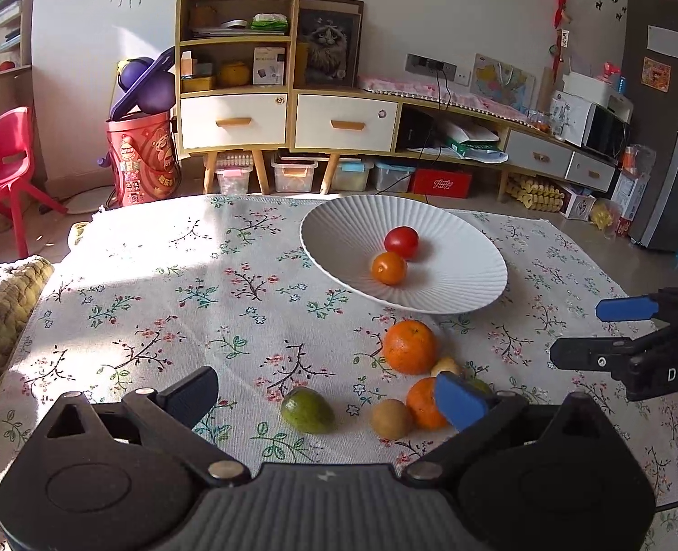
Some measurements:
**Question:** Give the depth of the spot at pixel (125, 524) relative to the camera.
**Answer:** The camera is 4 centimetres from the spot at pixel (125, 524).

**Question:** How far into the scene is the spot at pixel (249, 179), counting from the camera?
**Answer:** Approximately 122 centimetres.

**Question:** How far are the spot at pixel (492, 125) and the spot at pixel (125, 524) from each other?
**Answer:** Looks like 165 centimetres.

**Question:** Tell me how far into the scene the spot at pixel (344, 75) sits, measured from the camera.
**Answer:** Roughly 122 centimetres.

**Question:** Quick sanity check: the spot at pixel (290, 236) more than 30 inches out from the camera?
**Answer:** No.

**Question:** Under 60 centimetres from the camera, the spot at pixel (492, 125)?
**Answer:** No.

